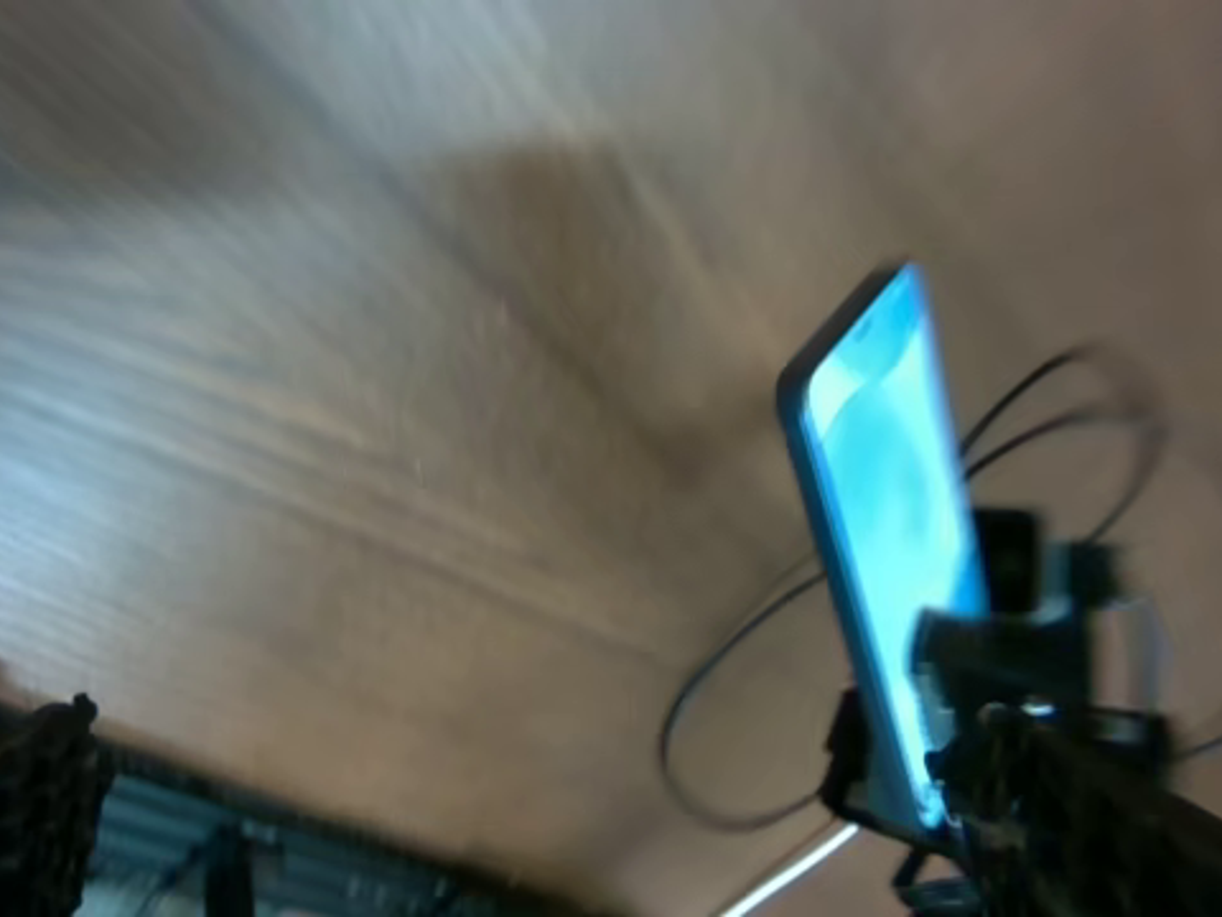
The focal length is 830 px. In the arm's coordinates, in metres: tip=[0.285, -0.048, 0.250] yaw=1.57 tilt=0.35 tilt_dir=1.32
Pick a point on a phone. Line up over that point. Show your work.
Phone: pixel (866, 421)
Spot straight below the gripper: (266, 206)
Error right in the picture: about 0.129 m
Error up in the picture: about -0.021 m
Picture right, in the arm's axes = (cos(yaw), sin(yaw)) = (cos(1.57), sin(1.57)) = (0.001, 1.000)
Picture up, in the arm's axes = (-sin(yaw), cos(yaw)) = (-1.000, 0.001)
Move = error right * picture right + error up * picture up = 0.129 * (0.001, 1.000) + (-0.021) * (-1.000, 0.001) = (0.021, 0.129) m
Goal = tip + move = (0.285, -0.048) + (0.021, 0.129) = (0.306, 0.081) m
Distance to move = sqrt(0.021^2 + 0.129^2) = 0.131 m
Lined up before moving (within 0.02 m)? 0.131 >= 0.02, so no
